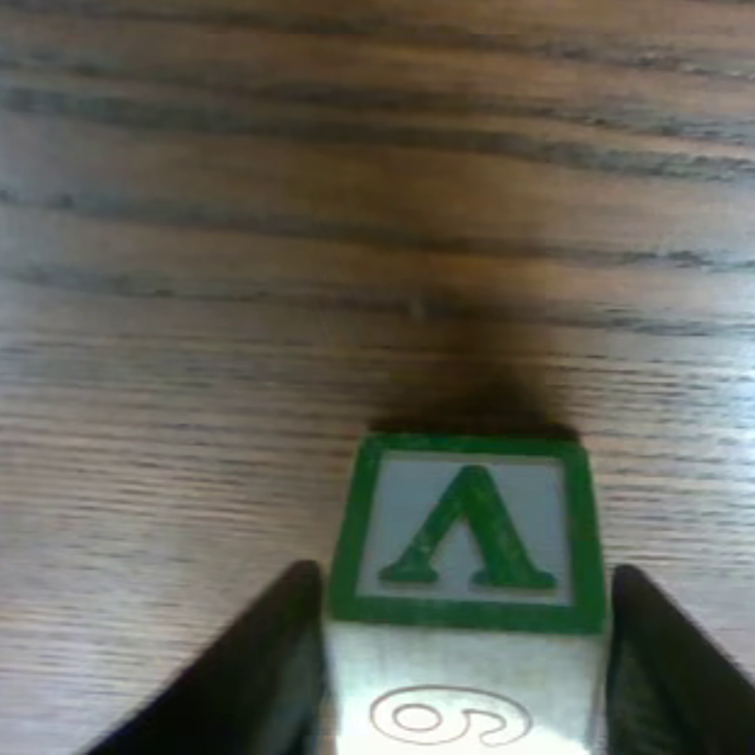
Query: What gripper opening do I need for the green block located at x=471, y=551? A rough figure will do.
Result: 0.03 metres
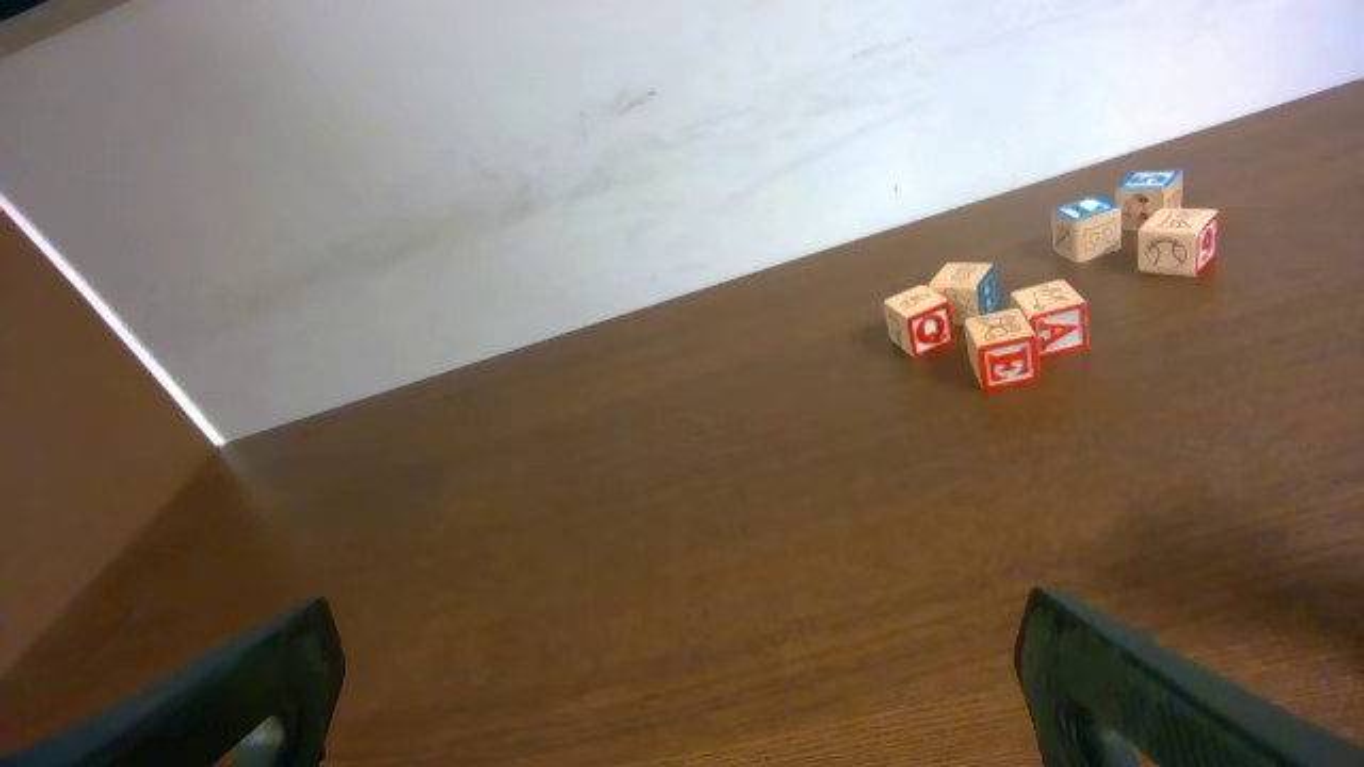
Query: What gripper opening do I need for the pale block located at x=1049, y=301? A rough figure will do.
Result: 0.03 metres
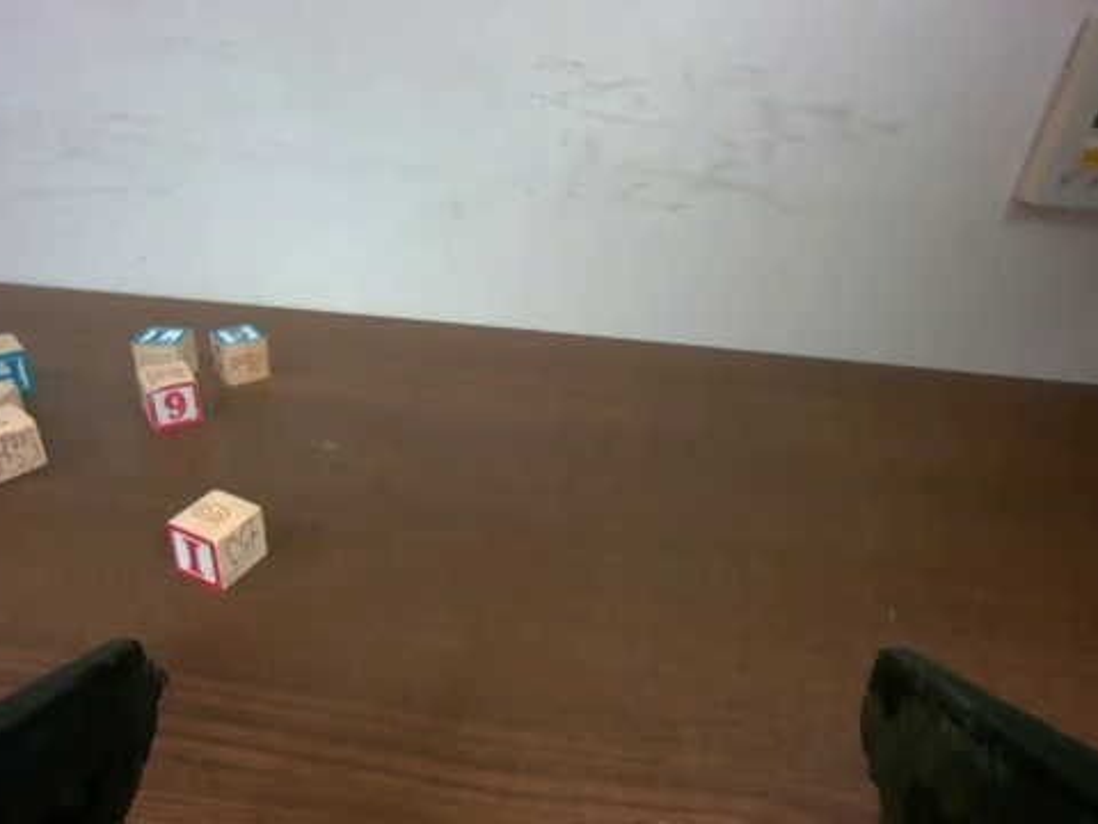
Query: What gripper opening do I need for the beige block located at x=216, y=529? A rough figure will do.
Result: 0.05 metres
